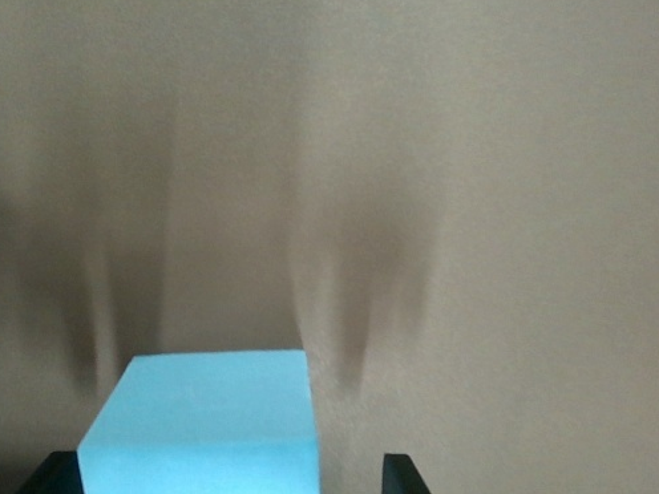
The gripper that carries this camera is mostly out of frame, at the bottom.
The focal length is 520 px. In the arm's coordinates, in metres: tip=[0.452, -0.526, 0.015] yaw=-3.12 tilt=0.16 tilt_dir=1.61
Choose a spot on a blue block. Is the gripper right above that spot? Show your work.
Blue block: at (198, 454)
Where the gripper would land: (230, 483)
Gap right in the image: about -0.004 m
Gap up in the image: about 0.033 m
Image right, in the arm's axes = (cos(yaw), sin(yaw)) = (cos(-3.12), sin(-3.12)) = (-1.000, -0.022)
Image up, in the arm's axes = (-sin(yaw), cos(yaw)) = (0.022, -1.000)
Move = gap right * image right + gap up * image up = -0.004 * (-1.000, -0.022) + 0.033 * (0.022, -1.000) = (0.005, -0.033) m
Target = tip + move = (0.452, -0.526) + (0.005, -0.033) = (0.457, -0.559) m
Distance to move = sqrt(0.005^2 + (-0.033)^2) = 0.033 m
Lined up (within 0.02 m)? 0.033 >= 0.02, so no
